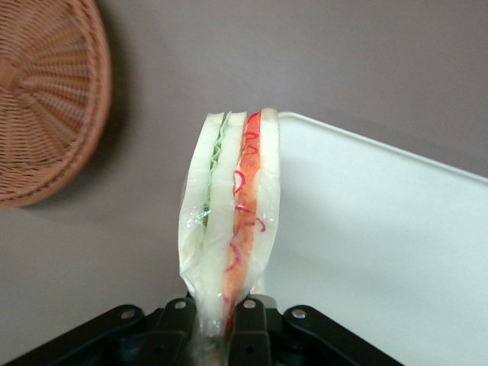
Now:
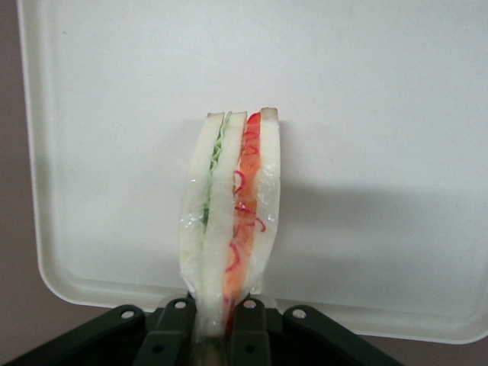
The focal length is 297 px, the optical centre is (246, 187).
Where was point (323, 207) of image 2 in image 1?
[405, 300]
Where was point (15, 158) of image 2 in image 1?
hidden
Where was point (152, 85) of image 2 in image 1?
[319, 196]
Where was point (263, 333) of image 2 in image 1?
on the gripper
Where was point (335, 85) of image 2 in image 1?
[436, 229]
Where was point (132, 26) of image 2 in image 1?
[319, 158]
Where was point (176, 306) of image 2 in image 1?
on the gripper
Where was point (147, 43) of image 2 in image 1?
[325, 170]
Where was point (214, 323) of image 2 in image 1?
moved
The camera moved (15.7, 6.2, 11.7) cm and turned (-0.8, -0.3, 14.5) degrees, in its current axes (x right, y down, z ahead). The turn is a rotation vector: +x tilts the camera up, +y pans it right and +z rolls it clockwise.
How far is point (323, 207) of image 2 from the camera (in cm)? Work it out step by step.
In image 1: (405, 300)
Lens distortion: small
Without the rotation = (405, 300) rotated by (0.8, 0.3, -14.5) degrees = (429, 252)
Parallax in x = 429 - 323 = 106 px
Pixels from centre = 429 - 246 = 183 px
Depth = (focal length · move right - pixels from centre · move ahead) / parallax = (297 · 15.7 - 183 · 11.7) / 106 = (4662.9 - 2141.1) / 106 = 2521.8 / 106 = 23.8 cm
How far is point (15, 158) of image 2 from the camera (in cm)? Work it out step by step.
In image 1: hidden, so can't triangulate
Depth by eye ≈ 24.5 cm
